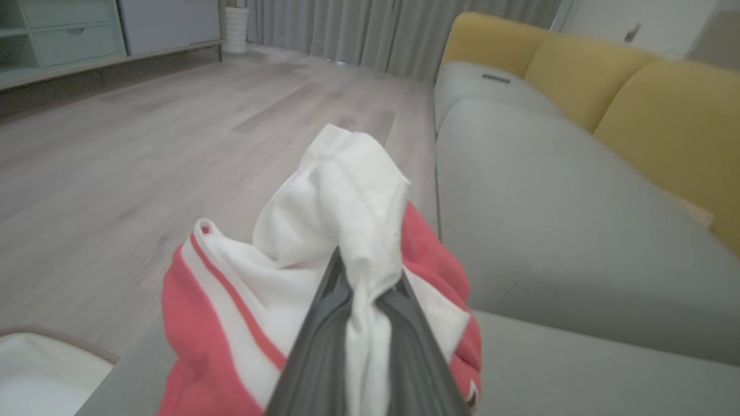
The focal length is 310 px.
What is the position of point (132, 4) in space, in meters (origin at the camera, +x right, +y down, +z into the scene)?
(-1.256, -1.080, 1.579)

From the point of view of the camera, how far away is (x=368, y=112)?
2086 millimetres

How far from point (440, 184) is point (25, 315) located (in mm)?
1138

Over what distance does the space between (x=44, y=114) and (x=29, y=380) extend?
4.770ft

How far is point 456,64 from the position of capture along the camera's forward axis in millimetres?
2181

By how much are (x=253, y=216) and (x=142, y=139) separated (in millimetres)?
716

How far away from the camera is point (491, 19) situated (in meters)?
2.35

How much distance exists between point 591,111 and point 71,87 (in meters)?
2.62

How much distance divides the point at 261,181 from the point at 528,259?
3.144 feet

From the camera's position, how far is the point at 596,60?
1.48m

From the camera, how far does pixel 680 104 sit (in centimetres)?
94.6

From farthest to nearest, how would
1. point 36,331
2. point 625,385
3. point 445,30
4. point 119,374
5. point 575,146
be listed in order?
point 445,30 > point 575,146 > point 36,331 > point 625,385 > point 119,374

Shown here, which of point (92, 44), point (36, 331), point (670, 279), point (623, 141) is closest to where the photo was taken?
point (36, 331)

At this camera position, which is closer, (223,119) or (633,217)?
(633,217)

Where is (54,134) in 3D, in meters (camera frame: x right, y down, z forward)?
(-1.273, -0.300, 1.165)

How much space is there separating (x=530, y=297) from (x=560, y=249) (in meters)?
0.10

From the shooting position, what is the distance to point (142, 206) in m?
0.92

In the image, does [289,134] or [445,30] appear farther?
[445,30]

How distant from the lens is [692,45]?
130.3 cm

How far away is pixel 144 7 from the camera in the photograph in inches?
65.15

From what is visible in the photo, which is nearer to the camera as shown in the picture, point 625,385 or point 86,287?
point 625,385

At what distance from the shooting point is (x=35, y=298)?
61.1cm

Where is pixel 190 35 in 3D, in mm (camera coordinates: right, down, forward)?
(-1227, -1183, 2084)
